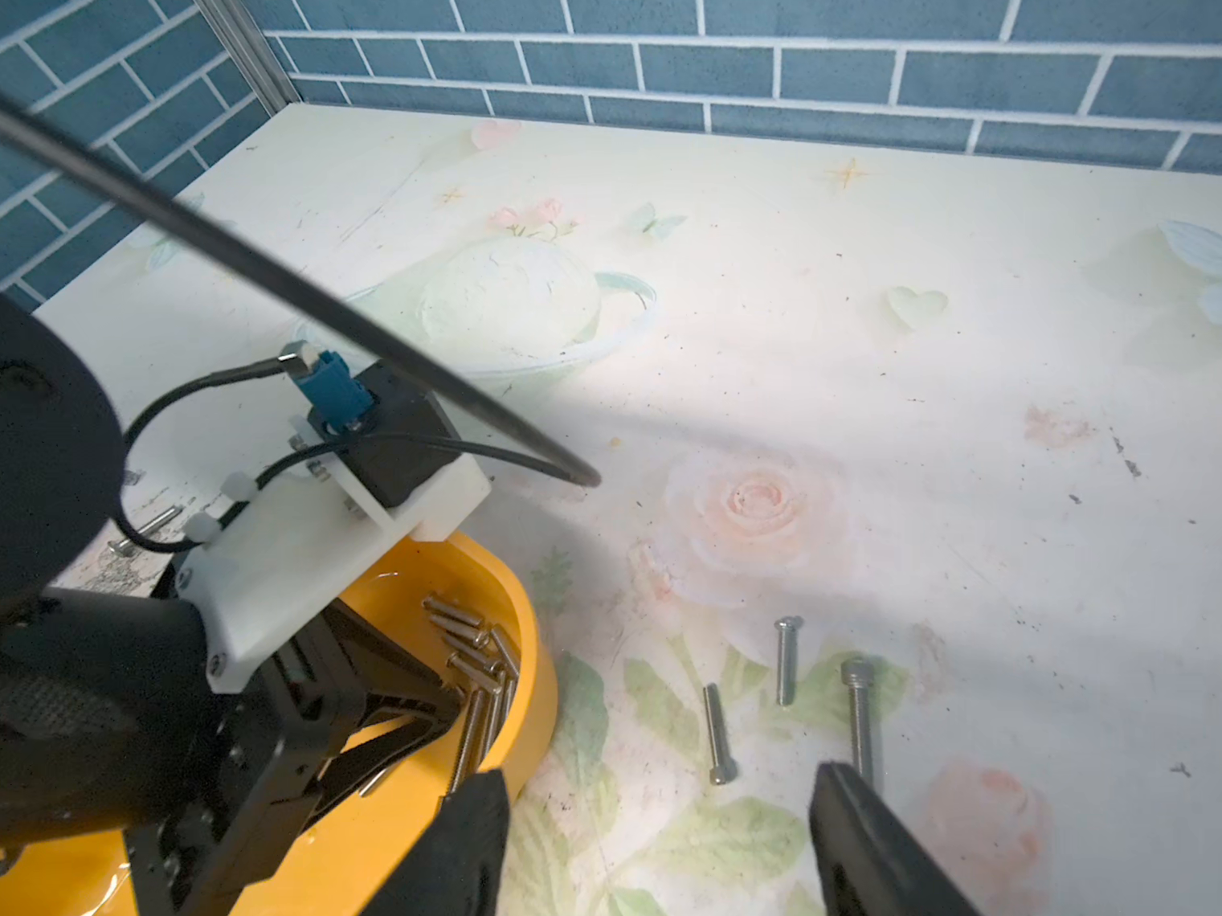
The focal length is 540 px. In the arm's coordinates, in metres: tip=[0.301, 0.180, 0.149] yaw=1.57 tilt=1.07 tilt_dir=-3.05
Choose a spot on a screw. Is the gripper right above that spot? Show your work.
Screw: pixel (790, 624)
Where the gripper would land: (707, 837)
Error right in the image ≈ 0.042 m
Error up in the image ≈ 0.076 m
Image right, in the arm's axes = (cos(yaw), sin(yaw)) = (cos(1.57), sin(1.57)) = (0.001, 1.000)
Image up, in the arm's axes = (-sin(yaw), cos(yaw)) = (-1.000, 0.001)
Move = error right · image right + error up · image up = 0.042 · (0.001, 1.000) + 0.076 · (-1.000, 0.001) = (-0.076, 0.042) m
New position = tip + move = (0.301, 0.180) + (-0.076, 0.042) = (0.225, 0.222) m
Length of the move = √((-0.076)² + 0.042²) = 0.087 m
Lined up (within 0.02 m)? 0.087 ≥ 0.02, so no
